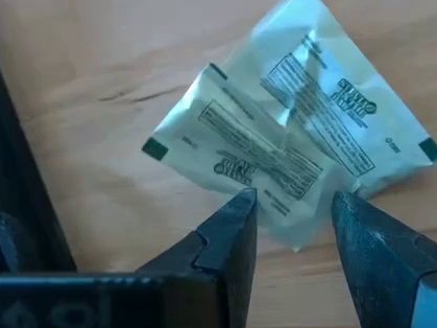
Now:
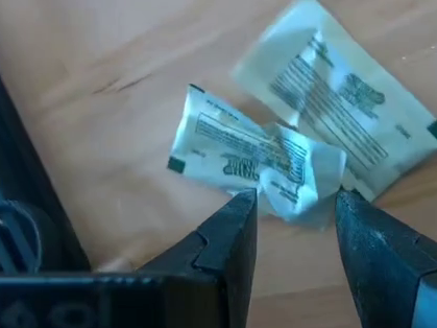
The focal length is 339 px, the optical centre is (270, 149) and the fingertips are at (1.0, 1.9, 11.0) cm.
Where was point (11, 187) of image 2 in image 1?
[2, 192]
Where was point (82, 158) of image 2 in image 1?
[81, 162]
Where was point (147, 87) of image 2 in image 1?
[164, 101]
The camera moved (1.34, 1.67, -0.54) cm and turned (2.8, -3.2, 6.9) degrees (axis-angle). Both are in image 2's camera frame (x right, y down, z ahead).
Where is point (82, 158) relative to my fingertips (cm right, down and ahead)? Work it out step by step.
Same point in image 1: (81, 162)
Lens distortion: small
Corrected for the turn = (81, 162) rotated by (-2.8, 3.2, -6.9) degrees = (108, 199)
Disparity in y = 199 − 158 = 41 px
Pixels from centre = 199 − 149 = 50 px
Depth = (focal length × move down − pixels from centre × move ahead) / disparity = (339 × 1.67 − 50 × (-0.54)) / 41 = (566.13 − (-27)) / 41 = 593.13 / 41 = 14.5 cm
Right of the camera = (x − centre x) × depth / focal length = (82 − 270) × 14.5 / 339 = -8.0 cm
Down from the camera = (y − centre y) × depth / focal length = (158 − 149) × 14.5 / 339 = 0.4 cm
From the fingertips = (right, down, depth) − fingertips = (-8.0, 0.4, 14.5) − (1.0, 1.9, 11.0) = (-9.0, -1.5, 3.5) cm
Between the fingers? no
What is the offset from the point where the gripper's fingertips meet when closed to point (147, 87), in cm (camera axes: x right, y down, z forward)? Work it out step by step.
Same point in image 1: (164, 101)
Lens distortion: small
Corrected for the turn = (164, 101) rotated by (-2.8, 3.2, -6.9) degrees = (181, 130)
Disparity in y = 130 − 87 = 43 px
Pixels from centre = 130 − 149 = -19 px
Depth = (focal length × move down − pixels from centre × move ahead) / disparity = (339 × 1.67 − (-19) × (-0.54)) / 43 = (566.13 − 10.26) / 43 = 555.87 / 43 = 12.9 cm
Right of the camera = (x − centre x) × depth / focal length = (147 − 270) × 12.9 / 339 = -4.7 cm
Down from the camera = (y − centre y) × depth / focal length = (87 − 149) × 12.9 / 339 = -2.4 cm
From the fingertips = (right, down, depth) − fingertips = (-4.7, -2.4, 12.9) − (1.0, 1.9, 11.0) = (-5.7, -4.3, 1.9) cm
Between the fingers? no
